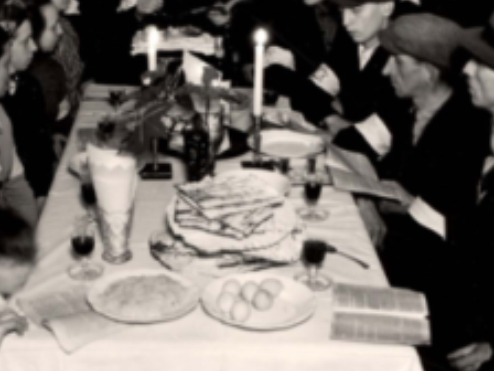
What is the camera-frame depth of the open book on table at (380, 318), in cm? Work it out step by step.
Edge pixels: (332, 313), (429, 321)
True span parallel to the image plane: about 20.1 cm
Span in the image = sqrt((429 - 332)^2 + (321 - 313)^2) = 97 px
Focal length: about 1080 px
Distance = focal length * true span / span in the image = 1080 * 20.1 / 97 = 223.8 cm
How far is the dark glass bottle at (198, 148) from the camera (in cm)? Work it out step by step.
Edge pixels: (193, 114), (199, 181)
True span parallel to the image plane: about 19.0 cm
Span in the image = sqrt((199 - 193)^2 + (181 - 114)^2) = 67 px
Distance = focal length * true span / span in the image = 1080 * 19.0 / 67 = 306.3 cm
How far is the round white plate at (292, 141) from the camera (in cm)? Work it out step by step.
Edge pixels: (260, 142), (324, 146)
True span parallel to the image plane: about 20.5 cm
Span in the image = sqrt((324 - 260)^2 + (146 - 142)^2) = 64 px
Distance = focal length * true span / span in the image = 1080 * 20.5 / 64 = 345.9 cm
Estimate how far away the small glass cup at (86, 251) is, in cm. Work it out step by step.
Edge pixels: (88, 213), (83, 281)
True span parallel to the image plane: about 15.5 cm
Span in the image = sqrt((88 - 83)^2 + (281 - 213)^2) = 68 px
Distance = focal length * true span / span in the image = 1080 * 15.5 / 68 = 246.2 cm
